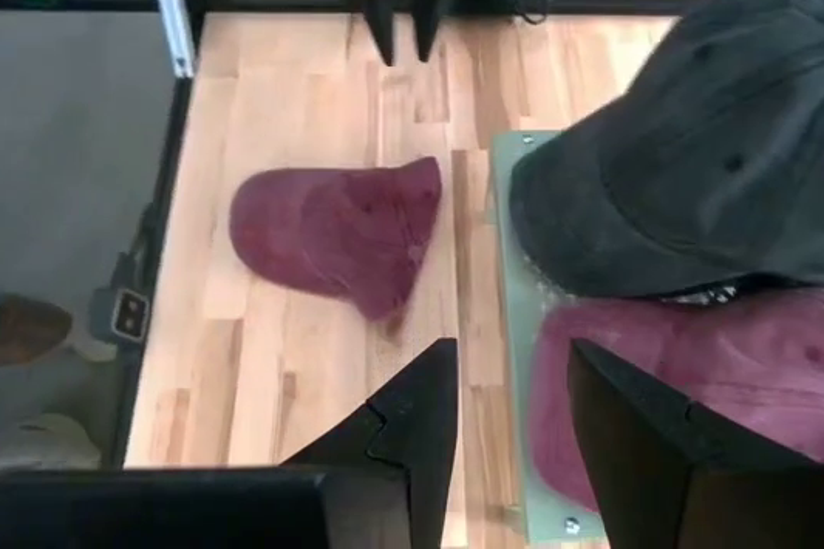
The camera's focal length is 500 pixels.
(1) How long is the maroon hat at (330, 226) in actual size? A rough figure will do. Don't use digits.
Solution: twenty centimetres
